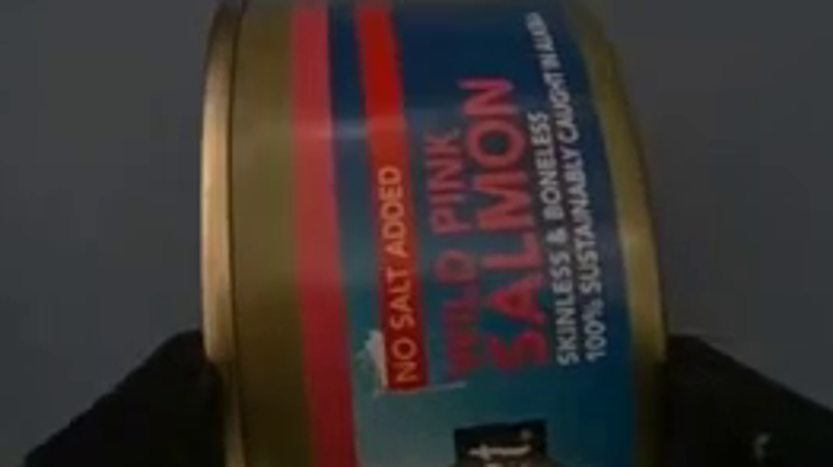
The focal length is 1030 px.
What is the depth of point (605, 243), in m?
0.099
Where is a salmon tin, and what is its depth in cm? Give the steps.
Pixel: (433, 363)
Endpoints: (204, 336), (662, 286)
Size in the image = sqrt((662 - 204)**2 + (336 - 286)**2) = 461 px
True size ~ 4.5 cm
Depth = focal length * true size / size in the image = 1030 * 4.5 / 461 = 10.1 cm
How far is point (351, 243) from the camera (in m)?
0.099
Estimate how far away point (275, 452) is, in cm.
9.8
